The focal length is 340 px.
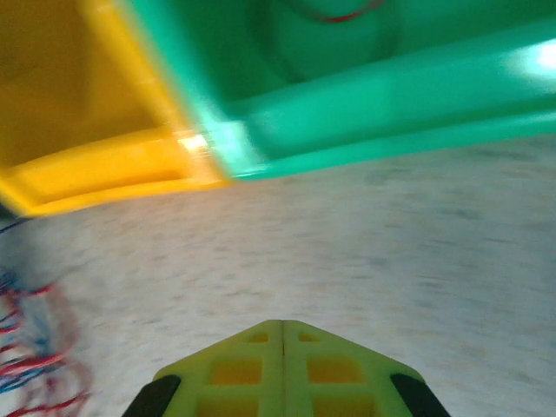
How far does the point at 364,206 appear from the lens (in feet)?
0.431

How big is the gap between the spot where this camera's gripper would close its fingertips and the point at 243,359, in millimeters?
24

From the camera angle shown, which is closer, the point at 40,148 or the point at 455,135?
the point at 455,135

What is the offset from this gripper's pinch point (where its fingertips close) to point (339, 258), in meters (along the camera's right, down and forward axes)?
(0.022, -0.016, 0.042)

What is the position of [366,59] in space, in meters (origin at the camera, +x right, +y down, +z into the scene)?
(0.033, -0.058, 0.128)

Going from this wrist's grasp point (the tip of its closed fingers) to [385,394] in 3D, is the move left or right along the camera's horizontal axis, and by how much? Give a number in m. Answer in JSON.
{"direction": "right", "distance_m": 0.016}

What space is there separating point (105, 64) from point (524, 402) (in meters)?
0.242

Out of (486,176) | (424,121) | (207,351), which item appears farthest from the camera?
(486,176)

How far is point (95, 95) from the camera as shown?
0.192 metres

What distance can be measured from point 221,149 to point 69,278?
15.5cm

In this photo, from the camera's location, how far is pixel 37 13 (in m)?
0.175

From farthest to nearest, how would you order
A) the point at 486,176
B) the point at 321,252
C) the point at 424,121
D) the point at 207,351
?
the point at 321,252, the point at 486,176, the point at 424,121, the point at 207,351

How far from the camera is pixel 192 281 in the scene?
0.164 m

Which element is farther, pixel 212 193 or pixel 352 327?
pixel 212 193

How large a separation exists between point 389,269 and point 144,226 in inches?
4.89

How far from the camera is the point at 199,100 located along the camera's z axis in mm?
96

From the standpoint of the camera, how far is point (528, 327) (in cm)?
10.8

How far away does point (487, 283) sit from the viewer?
11.3 centimetres

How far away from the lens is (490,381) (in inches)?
4.40

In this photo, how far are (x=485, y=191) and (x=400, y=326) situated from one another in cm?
5.6

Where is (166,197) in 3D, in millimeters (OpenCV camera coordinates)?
(-58, -7, 173)

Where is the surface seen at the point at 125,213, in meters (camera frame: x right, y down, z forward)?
(-0.084, 0.001, 0.185)

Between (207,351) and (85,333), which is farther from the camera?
(85,333)

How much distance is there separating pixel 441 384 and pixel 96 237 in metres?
0.184

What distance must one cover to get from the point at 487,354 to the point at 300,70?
0.406ft

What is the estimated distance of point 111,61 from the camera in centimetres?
18.8

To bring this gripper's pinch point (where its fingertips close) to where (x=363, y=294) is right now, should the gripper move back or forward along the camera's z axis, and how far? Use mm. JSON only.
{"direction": "forward", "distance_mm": 37}
